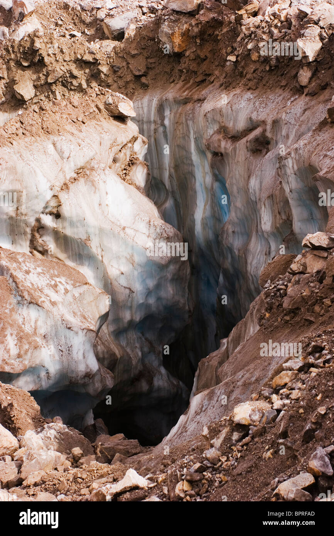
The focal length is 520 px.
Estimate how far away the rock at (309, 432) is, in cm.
464.5
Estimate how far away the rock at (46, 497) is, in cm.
596.1
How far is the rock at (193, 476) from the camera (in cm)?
505.9
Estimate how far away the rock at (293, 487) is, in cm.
414.8
